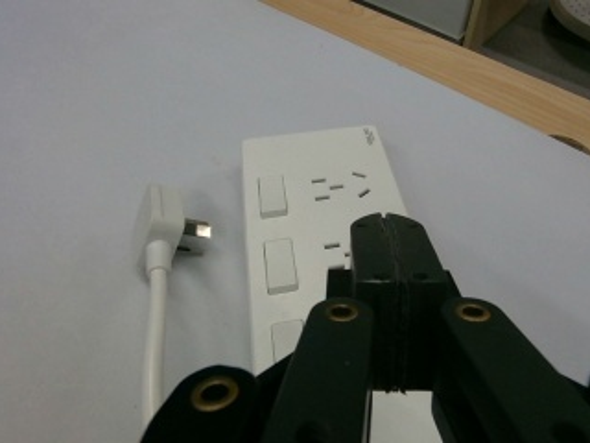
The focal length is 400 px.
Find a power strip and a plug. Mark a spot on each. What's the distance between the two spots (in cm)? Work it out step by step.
Power strip: pixel (319, 178), depth ~ 22.6 cm
Plug: pixel (166, 233), depth ~ 19.3 cm
Gap across the image ~ 7.7 cm
Depth gap = 22.6 - 19.3 = 3.3 cm
Total distance = sqrt(gap across the image**2 + depth gap**2) = sqrt(7.7**2 + 3.3**2) = 8.4 cm
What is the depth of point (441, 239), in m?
0.234
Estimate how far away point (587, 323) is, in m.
0.204
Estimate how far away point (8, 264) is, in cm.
21.6
